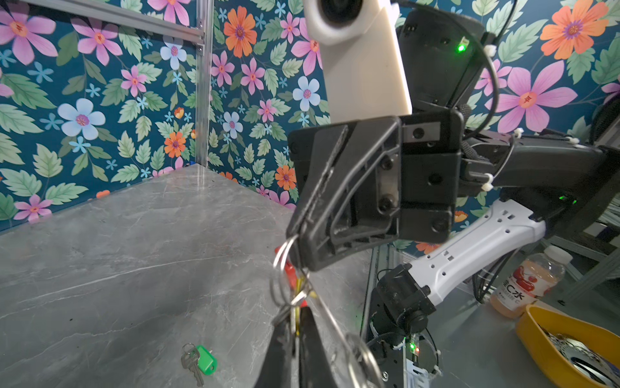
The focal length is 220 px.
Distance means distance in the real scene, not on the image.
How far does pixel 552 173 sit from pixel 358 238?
0.288 metres

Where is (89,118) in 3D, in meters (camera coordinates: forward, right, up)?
(0.520, -0.498, 0.176)

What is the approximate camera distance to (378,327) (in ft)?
1.409

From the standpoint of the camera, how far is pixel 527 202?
330 mm

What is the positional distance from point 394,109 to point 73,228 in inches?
26.00

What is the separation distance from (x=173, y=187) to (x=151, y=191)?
59mm

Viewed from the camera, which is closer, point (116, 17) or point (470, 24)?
point (470, 24)

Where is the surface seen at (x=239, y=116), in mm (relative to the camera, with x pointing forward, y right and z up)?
(762, -204, 262)

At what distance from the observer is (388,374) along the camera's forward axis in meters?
0.373

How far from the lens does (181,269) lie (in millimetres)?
458

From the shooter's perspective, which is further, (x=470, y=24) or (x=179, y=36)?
(x=179, y=36)

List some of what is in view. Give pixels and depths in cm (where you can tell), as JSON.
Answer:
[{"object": "thin silver split ring", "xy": [281, 268]}, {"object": "green-tagged key", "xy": [202, 361], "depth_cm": 33.6}]

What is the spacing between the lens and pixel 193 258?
0.489 metres

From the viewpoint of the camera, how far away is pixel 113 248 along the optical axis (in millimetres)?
460

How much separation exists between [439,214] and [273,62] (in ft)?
2.203

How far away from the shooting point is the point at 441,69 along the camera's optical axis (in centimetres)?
16.1

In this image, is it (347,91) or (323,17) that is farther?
(347,91)

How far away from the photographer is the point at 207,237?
0.548 meters
